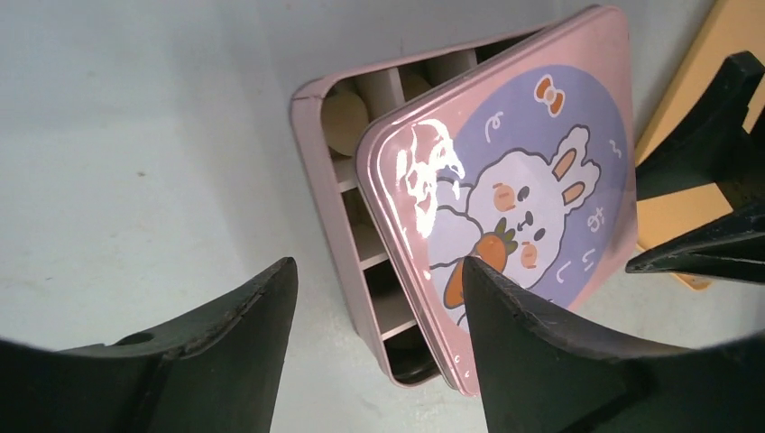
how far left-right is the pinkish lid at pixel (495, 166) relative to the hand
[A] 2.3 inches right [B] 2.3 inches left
A
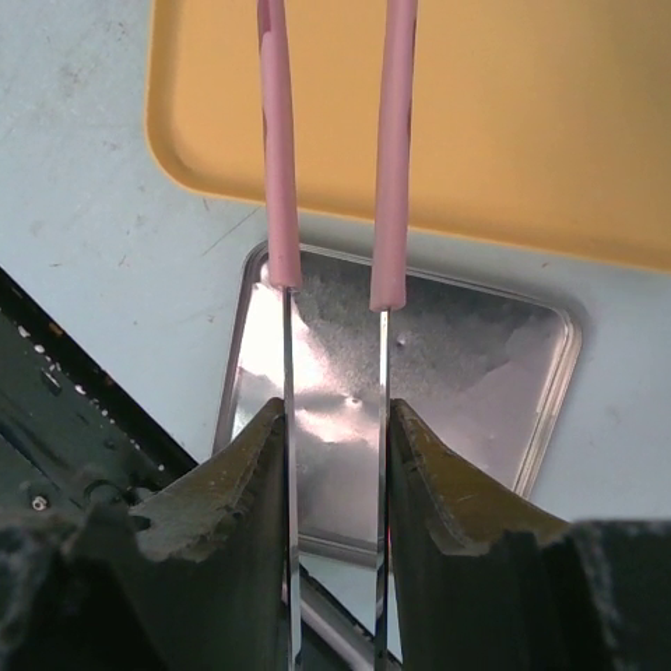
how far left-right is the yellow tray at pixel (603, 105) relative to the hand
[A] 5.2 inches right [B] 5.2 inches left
A
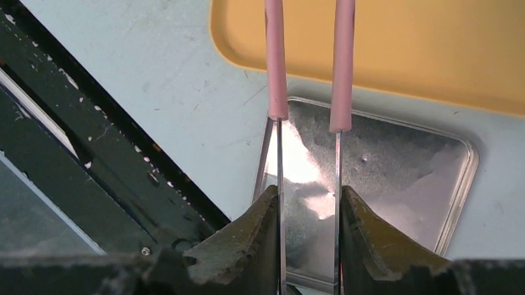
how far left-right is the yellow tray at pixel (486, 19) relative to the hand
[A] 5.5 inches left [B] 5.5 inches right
B
